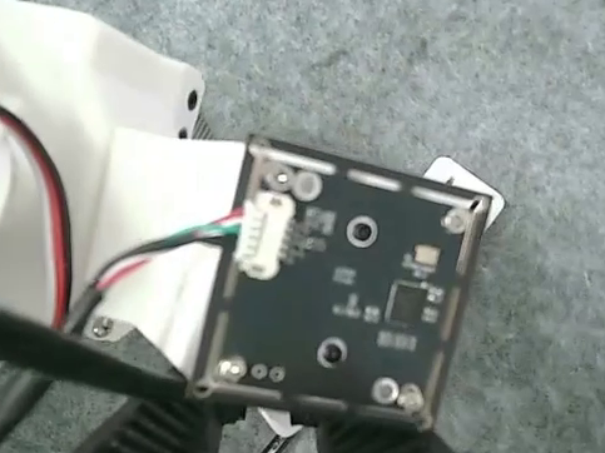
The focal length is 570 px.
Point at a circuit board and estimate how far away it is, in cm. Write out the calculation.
Pixel: (342, 287)
Endpoints: (309, 414), (371, 165)
Apparent size = √((371 − 309)² + (414 − 165)²) = 257 px
Actual size ≈ 4.2 cm
Depth = focal length × actual size ÷ apparent size = 570 × 4.2 ÷ 257 = 9.3 cm
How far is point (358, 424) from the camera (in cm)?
9.5
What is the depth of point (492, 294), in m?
0.217
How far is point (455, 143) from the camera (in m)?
0.224
